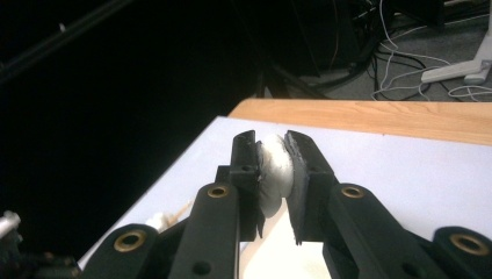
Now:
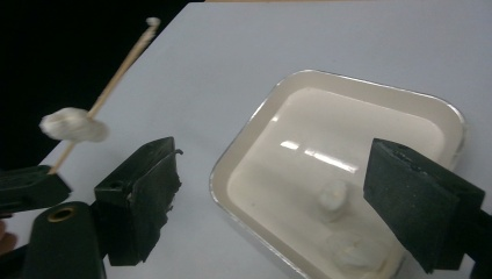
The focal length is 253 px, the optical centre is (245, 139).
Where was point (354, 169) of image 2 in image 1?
hidden
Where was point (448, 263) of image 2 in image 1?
on the gripper
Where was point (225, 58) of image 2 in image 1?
hidden
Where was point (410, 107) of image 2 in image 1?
hidden
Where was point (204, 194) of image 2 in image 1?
out of view
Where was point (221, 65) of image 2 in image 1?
hidden
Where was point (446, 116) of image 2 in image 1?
hidden
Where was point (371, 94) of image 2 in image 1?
hidden
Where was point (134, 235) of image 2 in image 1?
on the gripper
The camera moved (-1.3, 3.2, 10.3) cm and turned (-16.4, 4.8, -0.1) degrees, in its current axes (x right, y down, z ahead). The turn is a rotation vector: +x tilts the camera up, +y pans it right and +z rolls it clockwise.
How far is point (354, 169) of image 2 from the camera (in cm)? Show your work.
In image 1: hidden, so can't triangulate
Depth ≈ 19.0 cm
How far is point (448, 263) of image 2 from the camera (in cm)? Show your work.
In image 1: it moves with the camera, so can't triangulate
Depth ≈ 6.6 cm
